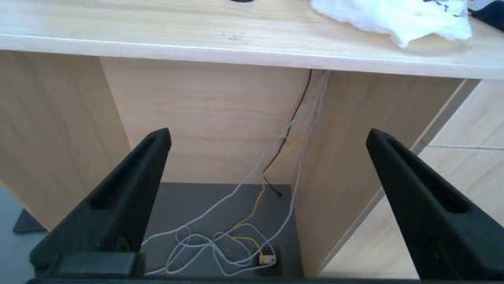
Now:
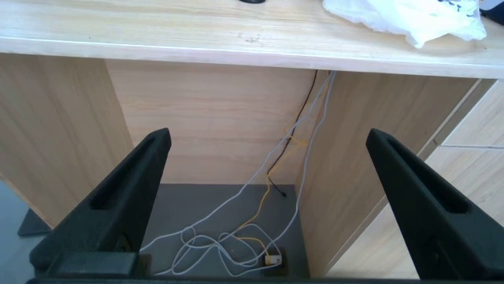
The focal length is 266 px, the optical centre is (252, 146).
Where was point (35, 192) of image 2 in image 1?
[25, 189]
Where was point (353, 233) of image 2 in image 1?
[345, 233]
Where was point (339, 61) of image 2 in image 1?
[321, 60]
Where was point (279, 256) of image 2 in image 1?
[273, 256]
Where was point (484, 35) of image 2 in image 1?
[469, 34]
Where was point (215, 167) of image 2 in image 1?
[210, 166]
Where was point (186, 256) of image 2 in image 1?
[180, 255]
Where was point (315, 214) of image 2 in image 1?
[309, 214]
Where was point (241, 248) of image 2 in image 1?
[235, 247]
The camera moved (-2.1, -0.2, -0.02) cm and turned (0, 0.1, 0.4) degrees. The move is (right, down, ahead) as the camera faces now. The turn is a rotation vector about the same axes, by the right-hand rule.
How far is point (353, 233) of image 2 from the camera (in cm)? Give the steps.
Match in image 1: (345, 233)
Lens distortion: small
Corrected for the turn = (345, 233) rotated by (0, -0.1, -0.4) degrees = (345, 232)
Parallax in x = 345 - 353 = -8 px, too small to triangulate
Depth by eye ≈ 74.2 cm
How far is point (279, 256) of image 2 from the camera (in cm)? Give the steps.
Match in image 1: (273, 256)
Lens distortion: small
Corrected for the turn = (273, 256) rotated by (0, -0.1, -0.4) degrees = (273, 256)
Parallax in x = 273 - 279 = -6 px, too small to triangulate
Depth by eye ≈ 111.7 cm
